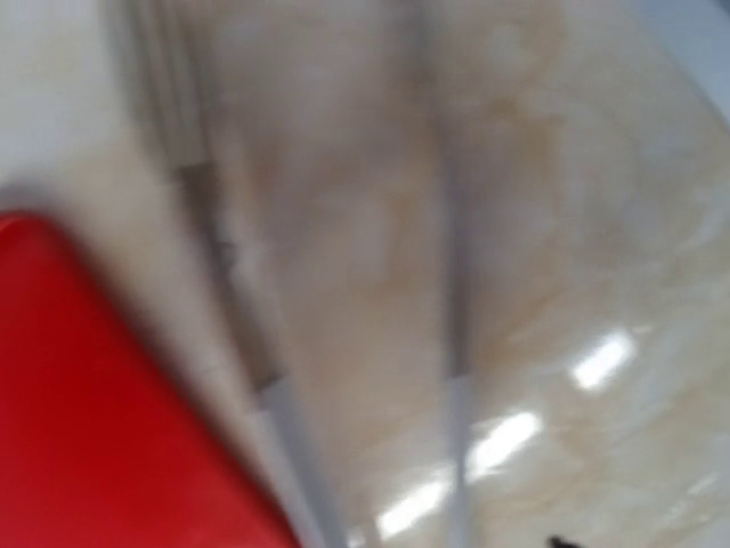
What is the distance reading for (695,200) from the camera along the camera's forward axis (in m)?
0.133

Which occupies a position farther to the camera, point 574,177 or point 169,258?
point 169,258

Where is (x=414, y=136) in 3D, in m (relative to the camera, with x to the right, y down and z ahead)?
(0.014, -0.034, 0.141)

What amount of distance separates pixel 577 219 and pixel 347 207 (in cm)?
5.8

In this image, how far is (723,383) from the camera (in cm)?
14.0

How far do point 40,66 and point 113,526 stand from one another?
0.148 m

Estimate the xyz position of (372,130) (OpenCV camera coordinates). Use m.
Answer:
(0.003, -0.036, 0.143)

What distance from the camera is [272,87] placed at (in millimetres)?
144

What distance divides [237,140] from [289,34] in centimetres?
3.0

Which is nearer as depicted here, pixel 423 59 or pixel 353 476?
pixel 423 59

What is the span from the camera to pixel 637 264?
138 mm

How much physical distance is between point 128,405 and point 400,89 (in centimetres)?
12.0

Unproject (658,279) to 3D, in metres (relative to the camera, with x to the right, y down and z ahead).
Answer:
(0.076, 0.001, 0.138)

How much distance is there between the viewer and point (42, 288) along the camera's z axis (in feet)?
0.538

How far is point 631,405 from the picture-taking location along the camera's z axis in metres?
0.145

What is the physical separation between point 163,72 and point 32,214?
2.37 inches

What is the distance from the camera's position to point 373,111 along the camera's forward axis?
0.142 metres

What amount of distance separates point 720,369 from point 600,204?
5.6 cm

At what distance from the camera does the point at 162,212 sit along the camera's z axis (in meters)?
0.155

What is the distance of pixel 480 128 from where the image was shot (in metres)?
0.139
